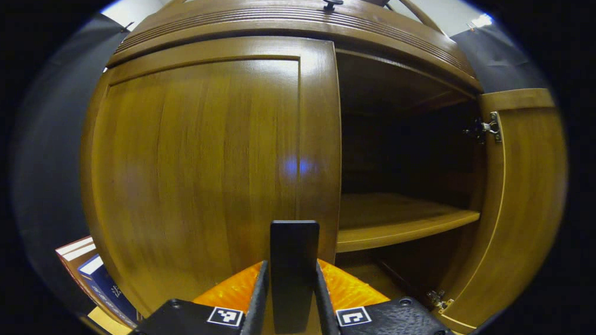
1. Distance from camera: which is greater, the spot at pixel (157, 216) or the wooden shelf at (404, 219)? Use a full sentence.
Between the spot at pixel (157, 216) and the wooden shelf at (404, 219), the object deeper in the scene is the wooden shelf at (404, 219).
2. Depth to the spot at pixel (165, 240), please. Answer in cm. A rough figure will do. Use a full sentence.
From the viewpoint of this photo, the spot at pixel (165, 240) is 13 cm away.
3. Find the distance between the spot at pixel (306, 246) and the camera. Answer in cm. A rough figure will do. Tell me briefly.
The spot at pixel (306, 246) sits 12 cm from the camera.
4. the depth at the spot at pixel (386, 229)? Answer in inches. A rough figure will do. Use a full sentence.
The estimated depth of the spot at pixel (386, 229) from the camera is 7 in.
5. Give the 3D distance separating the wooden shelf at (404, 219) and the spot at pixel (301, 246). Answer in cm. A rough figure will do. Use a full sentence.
The spot at pixel (301, 246) lies at a distance from the wooden shelf at (404, 219) of about 16 cm.
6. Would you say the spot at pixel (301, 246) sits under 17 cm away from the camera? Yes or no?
yes
